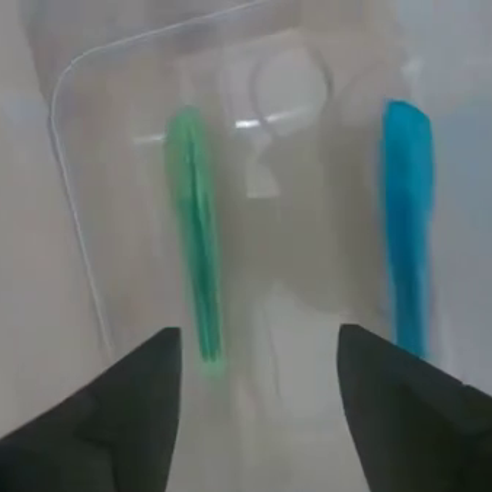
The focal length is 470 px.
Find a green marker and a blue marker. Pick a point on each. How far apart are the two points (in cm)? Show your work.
Green marker: pixel (192, 232), depth ≈ 16.1 cm
Blue marker: pixel (406, 219), depth ≈ 13.9 cm
Difference in the image plane ≈ 6.5 cm
Depth difference = 16.1 − 13.9 = 2.2 cm
Distance = √(difference in the image plane² + depth difference²) = √(6.5² + 2.2²) = 6.9 cm
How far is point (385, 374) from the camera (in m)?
0.081
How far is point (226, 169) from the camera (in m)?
0.155
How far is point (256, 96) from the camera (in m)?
0.149
